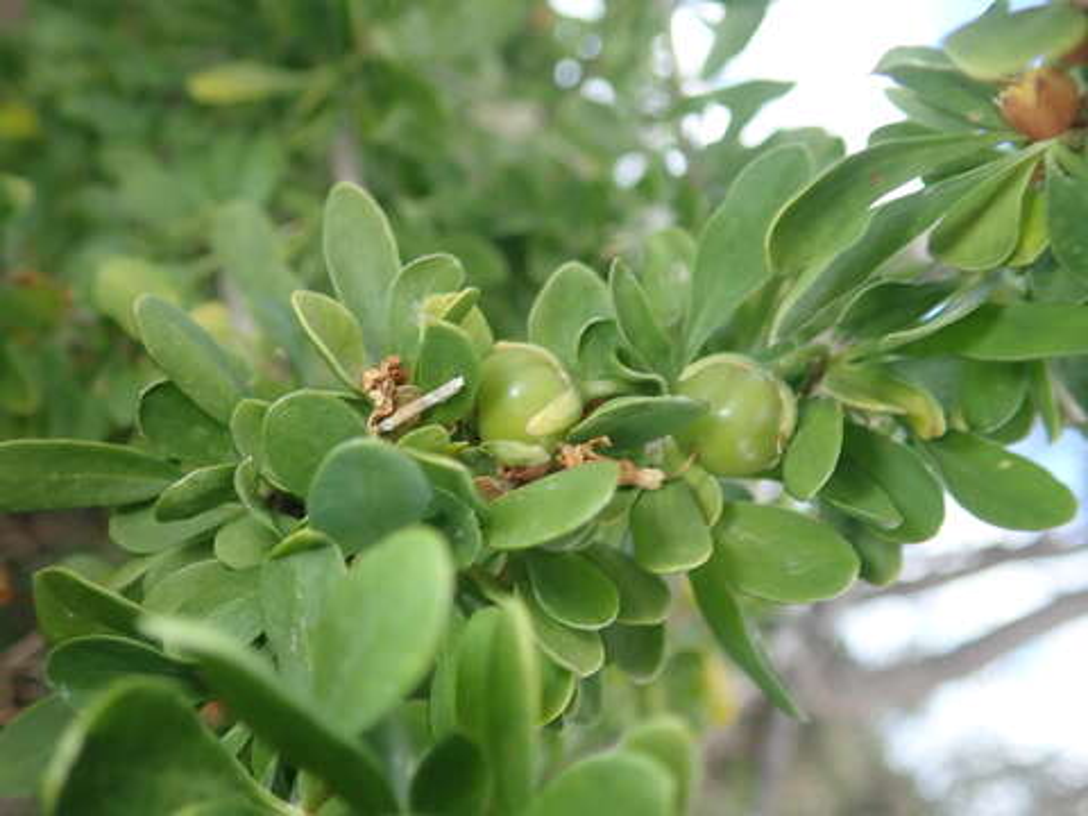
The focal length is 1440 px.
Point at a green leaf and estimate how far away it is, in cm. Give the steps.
Position in the image: (855, 196)
Edges: (771, 252), (996, 137)
Apparent span = √((996 - 771)² + (252 - 137)²) = 253 px
Actual span ≈ 2.2 cm
Depth = focal length · actual span / apparent span = 1440 · 2.2 / 253 = 12.5 cm
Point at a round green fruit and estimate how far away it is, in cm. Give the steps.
Position in the image: (737, 415)
Edges: (715, 354), (758, 472)
Apparent span = √((758 - 715)² + (472 - 354)²) = 126 px
Actual span ≈ 1.1 cm
Depth = focal length · actual span / apparent span = 1440 · 1.1 / 126 = 12.6 cm
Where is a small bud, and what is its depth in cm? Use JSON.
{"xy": [1041, 103], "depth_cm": 12.2}
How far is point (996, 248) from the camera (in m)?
0.125
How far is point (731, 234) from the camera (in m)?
0.132
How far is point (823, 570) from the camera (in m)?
0.124
